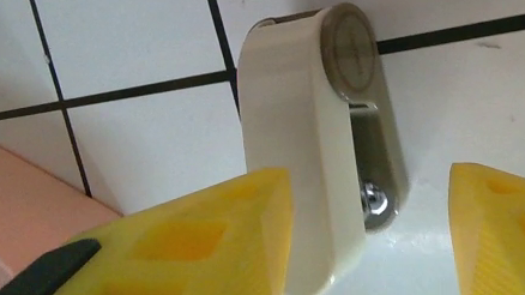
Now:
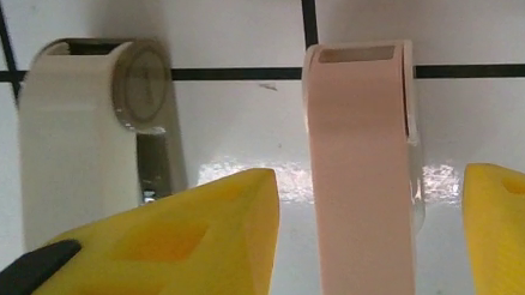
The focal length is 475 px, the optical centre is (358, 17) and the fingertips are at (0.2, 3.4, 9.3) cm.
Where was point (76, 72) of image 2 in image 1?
[283, 40]
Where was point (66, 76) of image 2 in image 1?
[274, 45]
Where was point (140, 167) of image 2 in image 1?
[357, 150]
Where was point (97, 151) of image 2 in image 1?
[313, 117]
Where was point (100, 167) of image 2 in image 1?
[317, 135]
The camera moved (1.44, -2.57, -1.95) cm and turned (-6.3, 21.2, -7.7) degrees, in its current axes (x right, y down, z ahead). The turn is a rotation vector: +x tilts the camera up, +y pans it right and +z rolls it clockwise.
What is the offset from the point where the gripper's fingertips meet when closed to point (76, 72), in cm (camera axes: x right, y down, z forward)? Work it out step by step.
Same point in image 1: (283, 40)
Lens distortion: small
With the camera's turn undone = (283, 40) rotated by (6.3, -21.2, 7.7) degrees = (83, -38)
Parallax in y = -38 - 72 = -110 px
Pixels from centre = -38 - 17 = -55 px
Depth = (focal length * move down - pixels from centre * move ahead) / parallax = (475 * (-2.57) - (-55) * (-1.95)) / (-110) = (-1220.75 - 107.25) / (-110) = -1328 / (-110) = 12.1 cm
Right of the camera = (x - centre x) * depth / focal length = (76 - 358) * 12.1 / 475 = -7.2 cm
Down from the camera = (y - centre y) * depth / focal length = (72 - 17) * 12.1 / 475 = 1.4 cm
Offset = (right, down, depth) - fingertips = (-7.2, 1.4, 12.1) - (0.2, 3.4, 9.3) = (-7.4, -2.0, 2.8) cm
Between the fingers? no
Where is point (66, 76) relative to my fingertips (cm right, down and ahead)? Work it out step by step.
Same point in image 1: (274, 45)
Lens distortion: small
With the camera's turn undone = (274, 45) rotated by (6.3, -21.2, 7.7) degrees = (70, -34)
Parallax in y = -34 - 76 = -110 px
Pixels from centre = -34 - 17 = -51 px
Depth = (focal length * move down - pixels from centre * move ahead) / parallax = (475 * (-2.57) - (-51) * (-1.95)) / (-110) = (-1220.75 - 99.45) / (-110) = -1320.2 / (-110) = 12.0 cm
Right of the camera = (x - centre x) * depth / focal length = (66 - 358) * 12.0 / 475 = -7.4 cm
Down from the camera = (y - centre y) * depth / focal length = (76 - 17) * 12.0 / 475 = 1.5 cm
Offset = (right, down, depth) - fingertips = (-7.4, 1.5, 12.0) - (0.2, 3.4, 9.3) = (-7.6, -1.9, 2.7) cm
Between the fingers? no
